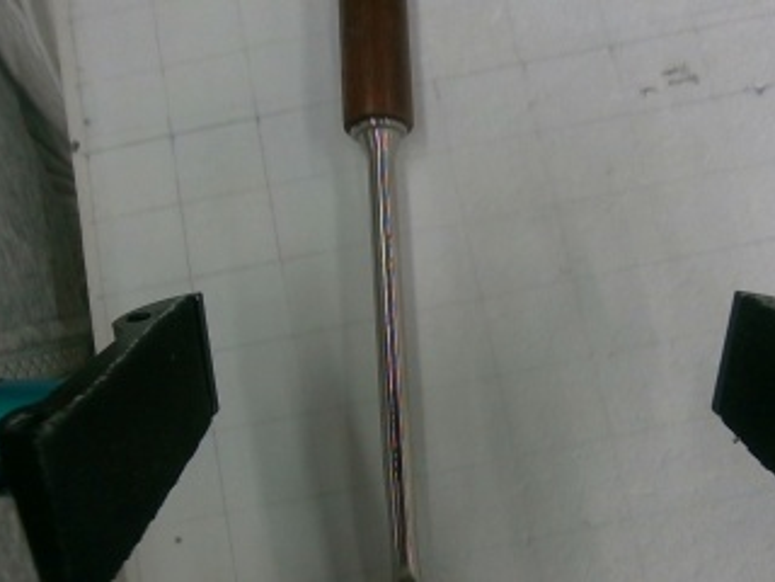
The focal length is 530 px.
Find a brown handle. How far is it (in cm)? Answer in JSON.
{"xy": [383, 100], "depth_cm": 12.5}
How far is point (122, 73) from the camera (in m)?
0.143
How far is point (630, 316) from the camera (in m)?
0.130
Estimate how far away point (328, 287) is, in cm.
13.4
